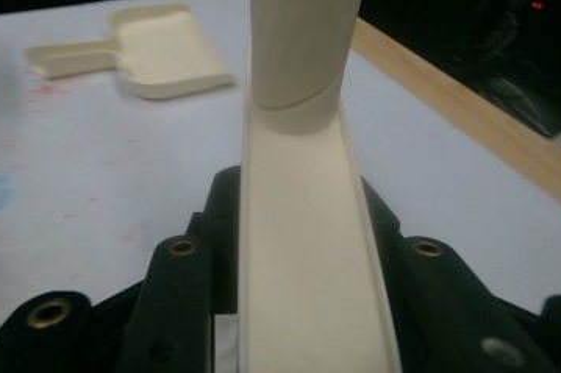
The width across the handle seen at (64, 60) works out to 3.2 cm.
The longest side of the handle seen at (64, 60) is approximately 8.0 cm.
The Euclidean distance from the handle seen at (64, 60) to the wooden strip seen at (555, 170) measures 47.2 cm.
